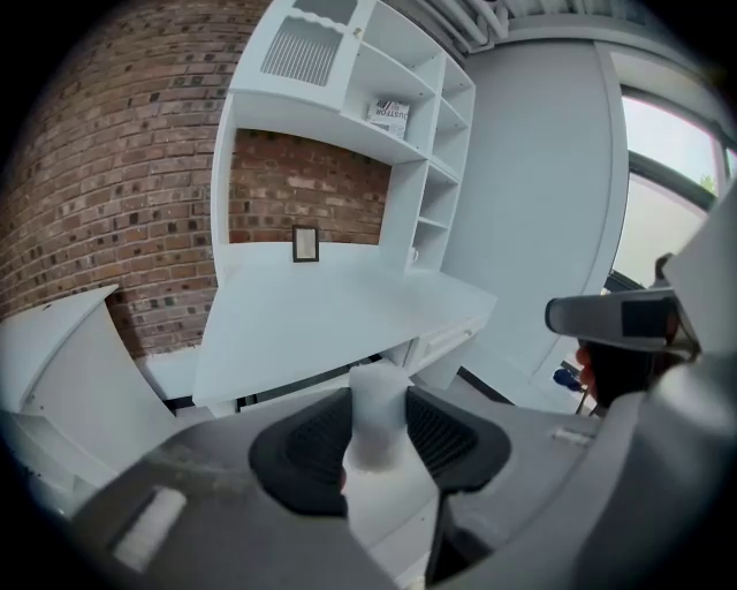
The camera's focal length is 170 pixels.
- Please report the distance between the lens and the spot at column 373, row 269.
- Roughly 75.0 cm.
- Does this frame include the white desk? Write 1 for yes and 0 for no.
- 1
